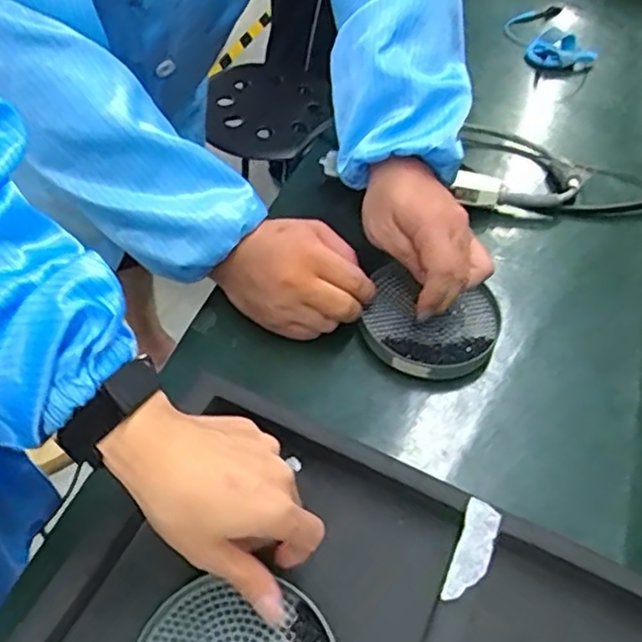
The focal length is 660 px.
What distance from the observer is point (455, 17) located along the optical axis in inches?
21.38

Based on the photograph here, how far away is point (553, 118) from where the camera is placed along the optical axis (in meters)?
0.771

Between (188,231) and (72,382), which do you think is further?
(188,231)

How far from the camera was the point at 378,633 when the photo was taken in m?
0.401

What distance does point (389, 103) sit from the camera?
0.514 m

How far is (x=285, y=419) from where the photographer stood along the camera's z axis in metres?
0.462

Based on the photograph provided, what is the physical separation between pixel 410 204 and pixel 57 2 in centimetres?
29.2

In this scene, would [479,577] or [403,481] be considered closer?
[479,577]

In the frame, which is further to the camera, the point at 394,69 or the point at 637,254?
the point at 637,254

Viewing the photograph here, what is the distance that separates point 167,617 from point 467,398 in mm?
264

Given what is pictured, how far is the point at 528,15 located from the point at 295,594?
843 millimetres

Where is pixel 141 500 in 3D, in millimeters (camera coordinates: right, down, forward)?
(-91, 91, 338)

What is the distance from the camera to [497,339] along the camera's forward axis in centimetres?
54.0

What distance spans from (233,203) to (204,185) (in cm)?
2.7

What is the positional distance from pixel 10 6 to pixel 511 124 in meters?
0.555

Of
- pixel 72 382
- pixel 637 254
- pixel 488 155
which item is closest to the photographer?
pixel 72 382

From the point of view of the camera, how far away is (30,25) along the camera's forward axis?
42.2 centimetres

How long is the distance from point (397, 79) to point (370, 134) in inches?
1.93

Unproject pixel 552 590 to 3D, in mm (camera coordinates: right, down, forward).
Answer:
(136, 158, 406)

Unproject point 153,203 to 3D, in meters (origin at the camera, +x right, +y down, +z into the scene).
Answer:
(-0.126, -0.088, 0.486)

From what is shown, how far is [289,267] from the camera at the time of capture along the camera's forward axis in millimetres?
501

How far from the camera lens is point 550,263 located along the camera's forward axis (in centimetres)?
62.0

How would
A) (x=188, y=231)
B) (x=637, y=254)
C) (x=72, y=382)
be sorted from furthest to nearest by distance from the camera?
(x=637, y=254) → (x=188, y=231) → (x=72, y=382)
